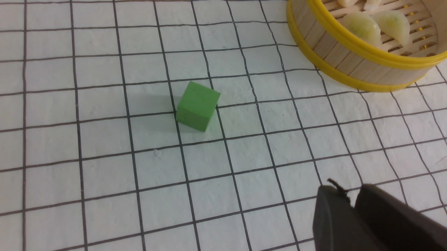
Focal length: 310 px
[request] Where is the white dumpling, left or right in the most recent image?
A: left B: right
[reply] B
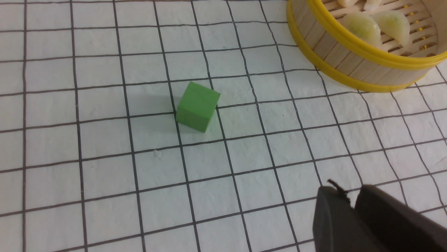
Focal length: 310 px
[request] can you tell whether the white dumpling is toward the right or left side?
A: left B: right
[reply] B
